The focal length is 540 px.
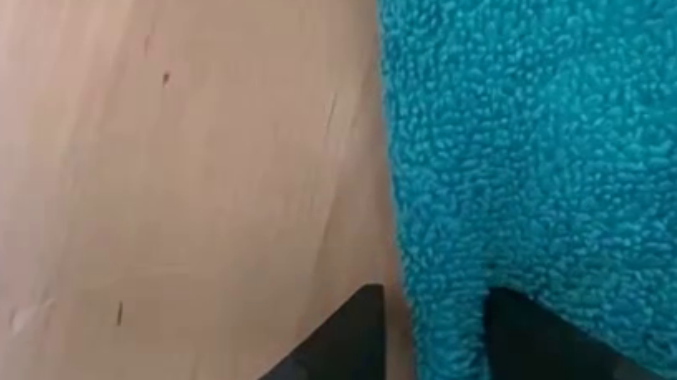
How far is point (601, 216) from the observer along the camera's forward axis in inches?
3.97

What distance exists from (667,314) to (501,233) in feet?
0.119

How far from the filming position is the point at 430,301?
3.92 inches

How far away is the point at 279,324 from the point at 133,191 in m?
0.034

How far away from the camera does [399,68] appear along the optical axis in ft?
0.331

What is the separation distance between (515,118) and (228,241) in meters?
0.058

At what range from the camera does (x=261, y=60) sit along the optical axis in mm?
97

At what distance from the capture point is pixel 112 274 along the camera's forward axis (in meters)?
0.094

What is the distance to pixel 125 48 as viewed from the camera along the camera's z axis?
9.5 cm

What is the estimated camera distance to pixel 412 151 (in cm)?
10.0

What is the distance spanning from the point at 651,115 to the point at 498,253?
0.040 metres

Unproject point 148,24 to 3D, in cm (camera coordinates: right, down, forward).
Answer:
(-3.2, -2.8, 9.6)

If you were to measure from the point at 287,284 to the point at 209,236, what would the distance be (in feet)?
0.052

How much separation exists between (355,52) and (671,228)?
69 millimetres

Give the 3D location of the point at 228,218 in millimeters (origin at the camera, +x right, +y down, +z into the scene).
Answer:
(-19, 5, 96)

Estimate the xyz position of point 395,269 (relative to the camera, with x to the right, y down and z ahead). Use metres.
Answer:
(0.011, 0.015, 0.098)

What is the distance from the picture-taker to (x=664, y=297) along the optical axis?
99 mm

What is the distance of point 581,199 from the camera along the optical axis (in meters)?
0.101
